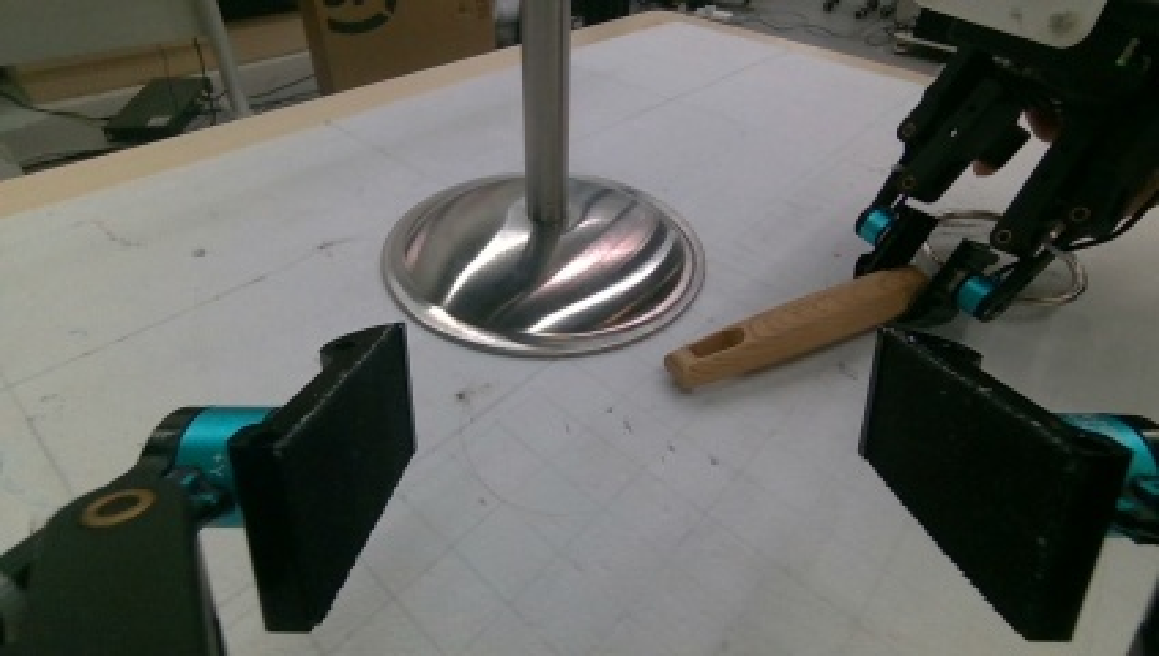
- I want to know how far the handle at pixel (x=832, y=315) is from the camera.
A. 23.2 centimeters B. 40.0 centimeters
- A
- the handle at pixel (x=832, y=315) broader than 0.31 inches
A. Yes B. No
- A
